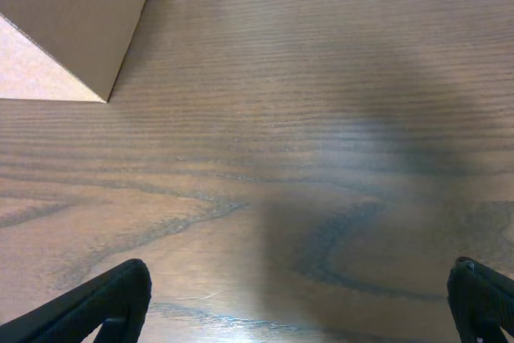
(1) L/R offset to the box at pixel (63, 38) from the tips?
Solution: 141 millimeters to the left.
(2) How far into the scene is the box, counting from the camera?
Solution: ~184 millimeters.
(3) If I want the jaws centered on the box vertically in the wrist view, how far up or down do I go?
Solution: 67 millimeters up.
